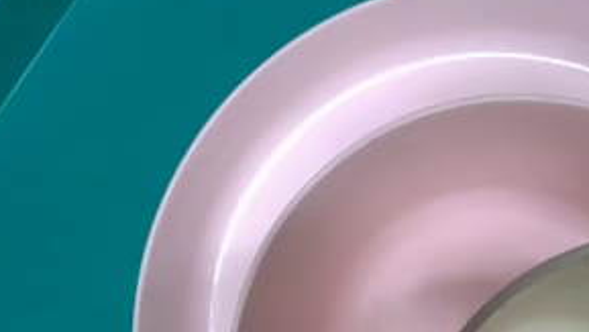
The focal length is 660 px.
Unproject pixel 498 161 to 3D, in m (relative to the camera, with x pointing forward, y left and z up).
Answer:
(0.163, -0.051, 0.001)

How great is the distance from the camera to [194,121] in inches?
8.17

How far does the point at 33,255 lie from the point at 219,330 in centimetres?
6.9

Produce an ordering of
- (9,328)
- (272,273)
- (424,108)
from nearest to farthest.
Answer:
(272,273) → (424,108) → (9,328)

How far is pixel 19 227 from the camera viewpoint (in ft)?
0.693

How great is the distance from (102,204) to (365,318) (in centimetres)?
9.0

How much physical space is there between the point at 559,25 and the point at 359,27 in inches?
2.06

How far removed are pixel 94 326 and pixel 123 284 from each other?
1.5 centimetres

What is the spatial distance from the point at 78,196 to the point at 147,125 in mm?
30

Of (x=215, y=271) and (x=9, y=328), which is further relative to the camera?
(x=9, y=328)

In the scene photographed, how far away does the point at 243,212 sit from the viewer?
0.184 metres

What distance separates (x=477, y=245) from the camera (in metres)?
0.166

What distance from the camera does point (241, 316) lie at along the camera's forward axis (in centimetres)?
15.6

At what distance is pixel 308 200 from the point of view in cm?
16.3

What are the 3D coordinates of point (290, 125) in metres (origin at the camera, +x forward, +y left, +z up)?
(0.187, 0.001, 0.011)

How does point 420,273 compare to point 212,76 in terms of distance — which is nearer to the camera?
point 420,273

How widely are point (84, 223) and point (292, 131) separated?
71 mm

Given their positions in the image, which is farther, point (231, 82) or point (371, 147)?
point (231, 82)

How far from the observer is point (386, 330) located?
6.52 inches

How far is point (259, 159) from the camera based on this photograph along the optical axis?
0.610ft

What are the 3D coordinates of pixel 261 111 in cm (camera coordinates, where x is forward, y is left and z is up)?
(18.5, 0.8, 1.5)

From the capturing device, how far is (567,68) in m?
0.172

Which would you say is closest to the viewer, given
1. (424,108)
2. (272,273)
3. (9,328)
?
(272,273)
